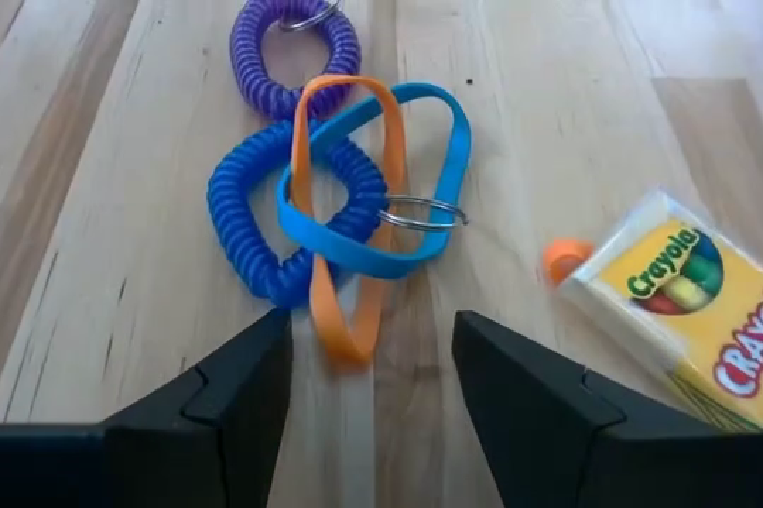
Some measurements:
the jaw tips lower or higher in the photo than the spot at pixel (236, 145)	lower
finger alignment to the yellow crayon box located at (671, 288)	right by 64 mm, then up by 15 mm
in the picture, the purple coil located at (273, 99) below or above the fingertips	above
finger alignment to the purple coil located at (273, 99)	left by 28 mm, then up by 53 mm
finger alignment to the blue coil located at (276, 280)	left by 23 mm, then up by 13 mm
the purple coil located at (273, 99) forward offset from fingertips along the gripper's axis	50 mm
